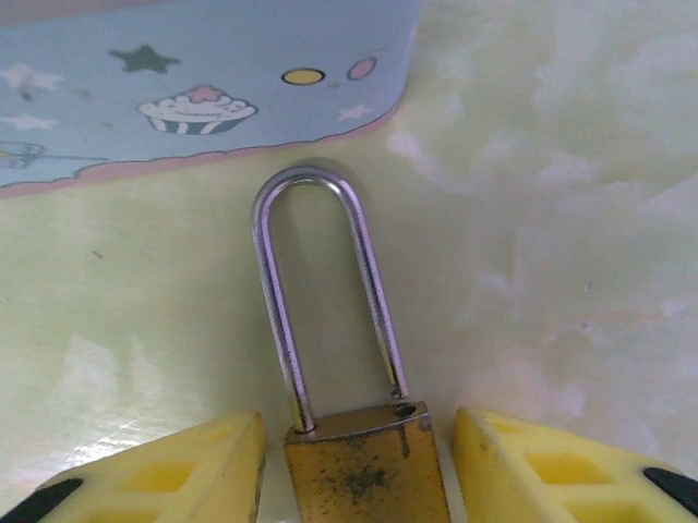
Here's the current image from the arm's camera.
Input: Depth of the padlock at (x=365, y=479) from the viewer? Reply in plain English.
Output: Relative to the camera, the padlock at (x=365, y=479) sits at a depth of 82 mm.
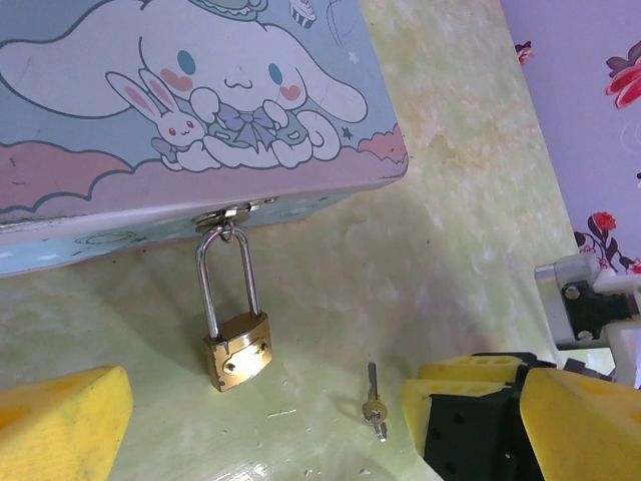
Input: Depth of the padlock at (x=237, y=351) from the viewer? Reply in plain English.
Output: Relative to the camera, the padlock at (x=237, y=351) sits at a depth of 168 mm.
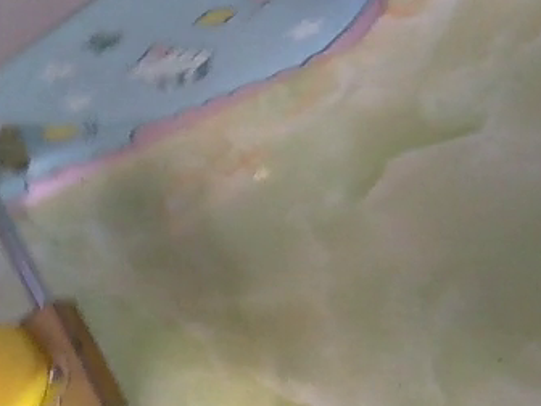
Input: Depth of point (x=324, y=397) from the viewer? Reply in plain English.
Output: Relative to the camera, point (x=324, y=397) sits at a depth of 136 mm.
